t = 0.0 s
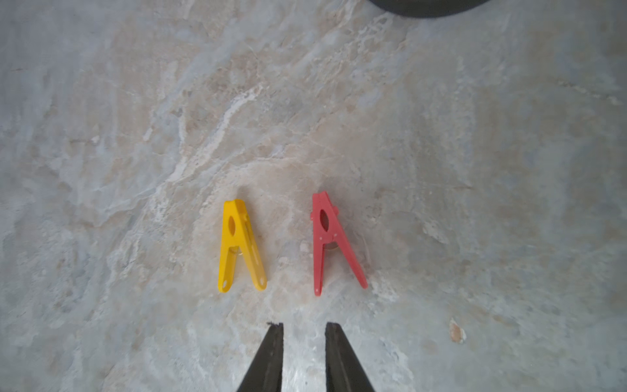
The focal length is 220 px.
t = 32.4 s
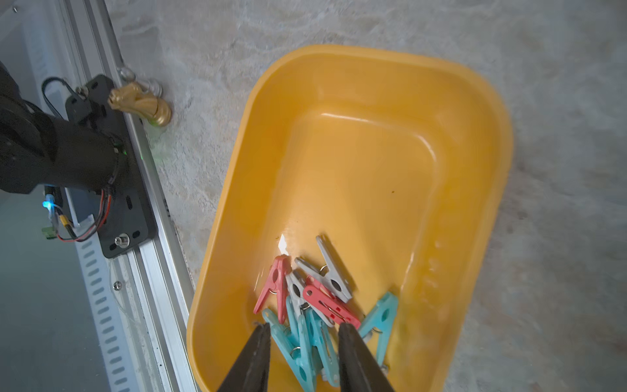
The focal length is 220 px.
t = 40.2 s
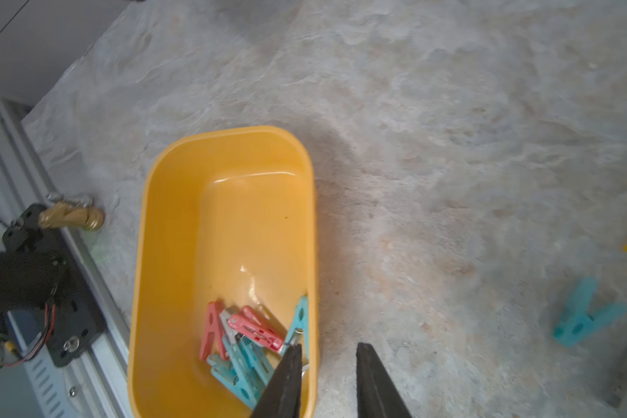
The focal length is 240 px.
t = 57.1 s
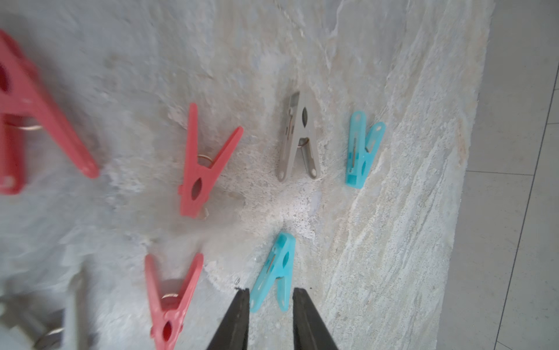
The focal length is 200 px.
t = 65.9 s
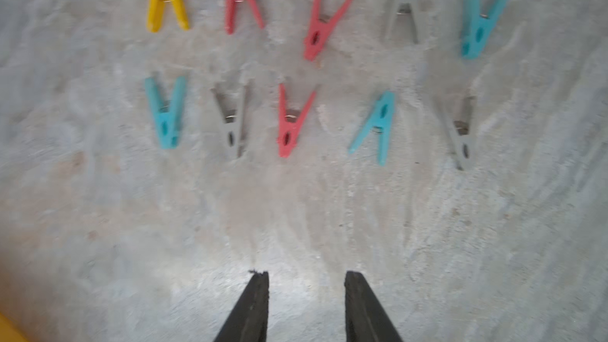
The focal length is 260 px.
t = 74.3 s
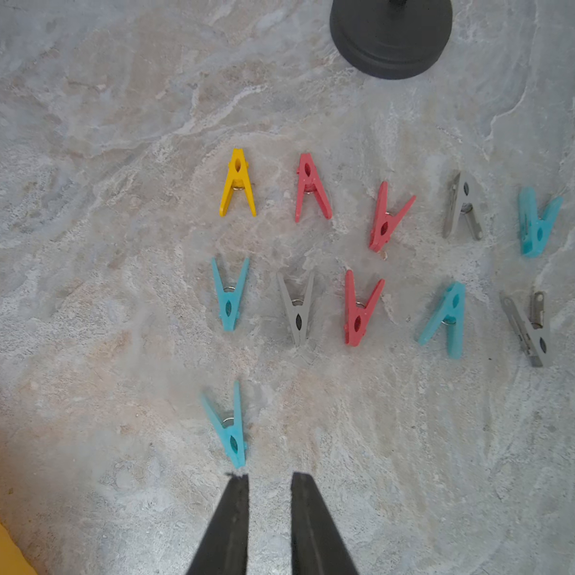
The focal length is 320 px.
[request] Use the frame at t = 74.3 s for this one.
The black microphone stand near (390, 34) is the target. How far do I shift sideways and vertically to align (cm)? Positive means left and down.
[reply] [-10.6, -16.1]
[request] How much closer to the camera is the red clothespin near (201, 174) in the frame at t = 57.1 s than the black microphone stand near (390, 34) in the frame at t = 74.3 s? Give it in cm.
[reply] 18.4
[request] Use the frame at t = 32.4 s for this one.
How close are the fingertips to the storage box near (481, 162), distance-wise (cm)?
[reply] 13.7
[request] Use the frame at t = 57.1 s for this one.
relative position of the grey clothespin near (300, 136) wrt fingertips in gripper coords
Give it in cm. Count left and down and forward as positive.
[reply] [-1.8, -5.7, 6.6]
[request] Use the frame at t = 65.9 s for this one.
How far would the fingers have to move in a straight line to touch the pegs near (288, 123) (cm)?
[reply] 12.8
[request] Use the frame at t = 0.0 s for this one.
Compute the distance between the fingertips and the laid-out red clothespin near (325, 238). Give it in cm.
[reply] 4.6
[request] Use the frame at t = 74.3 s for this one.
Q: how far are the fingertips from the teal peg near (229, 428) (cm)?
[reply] 14.4
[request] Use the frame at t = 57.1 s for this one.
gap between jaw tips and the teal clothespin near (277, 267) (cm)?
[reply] 4.2
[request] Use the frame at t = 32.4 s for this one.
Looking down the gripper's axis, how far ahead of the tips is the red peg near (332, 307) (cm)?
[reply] 6.7
